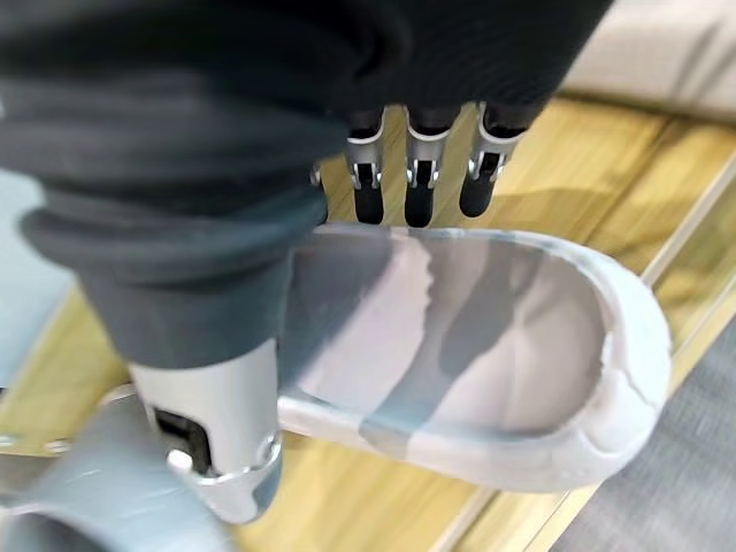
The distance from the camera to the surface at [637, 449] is 8.4 centimetres.
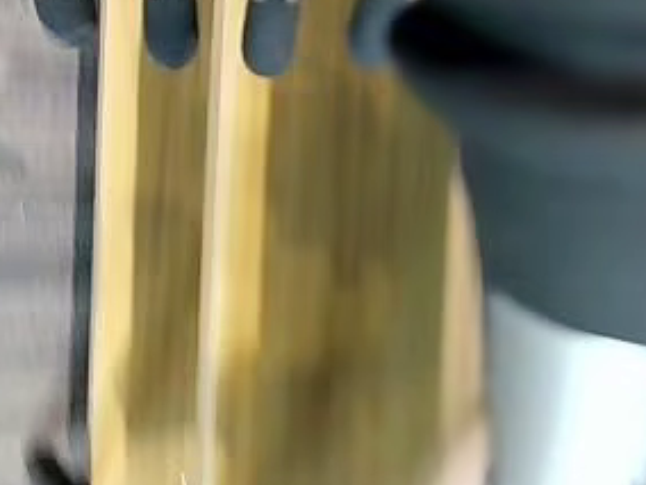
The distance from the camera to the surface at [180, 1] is 16.4 centimetres.
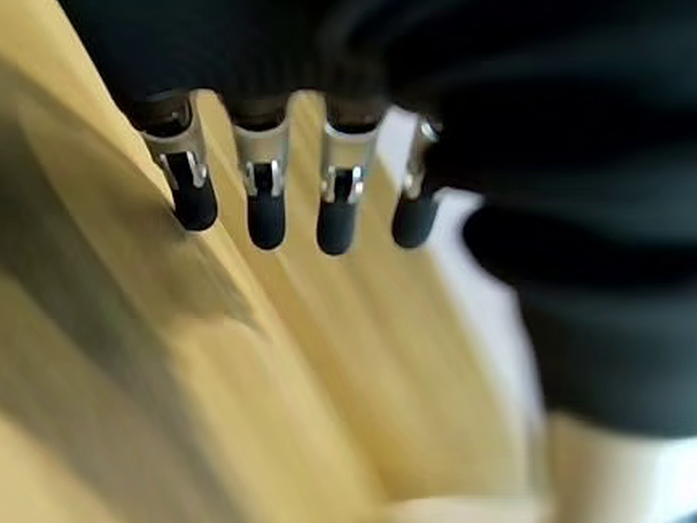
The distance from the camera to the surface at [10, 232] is 9.1 centimetres.
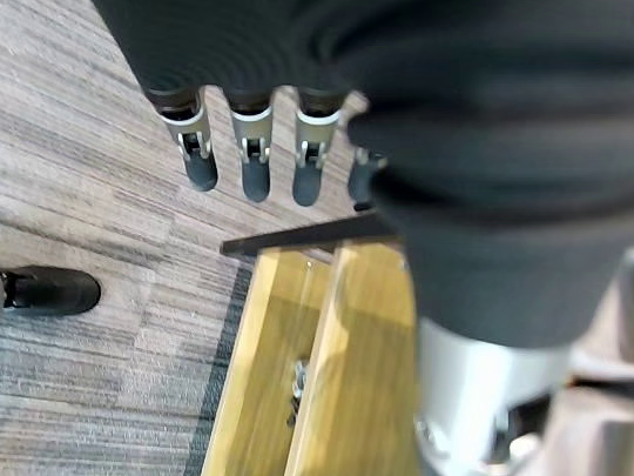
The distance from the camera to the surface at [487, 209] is 4.8 centimetres.
